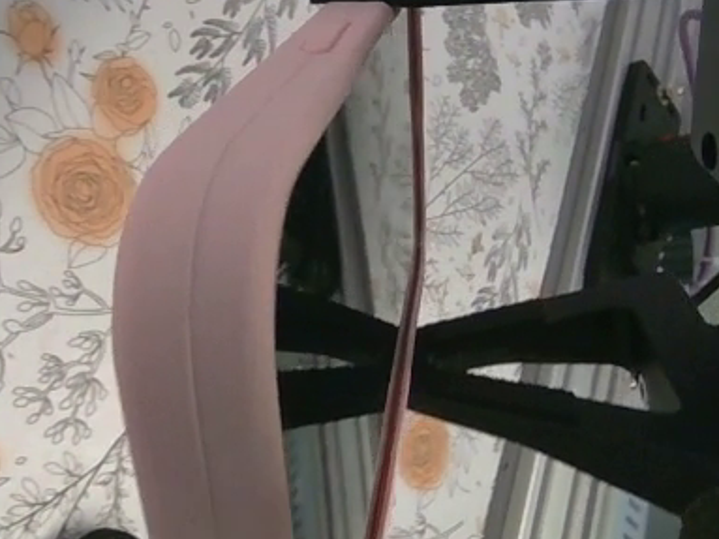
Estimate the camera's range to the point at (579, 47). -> 56.0 cm
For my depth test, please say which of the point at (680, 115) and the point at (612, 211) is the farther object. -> The point at (680, 115)
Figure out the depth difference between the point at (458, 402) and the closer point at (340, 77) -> 6.2 cm
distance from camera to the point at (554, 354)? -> 18.8 cm
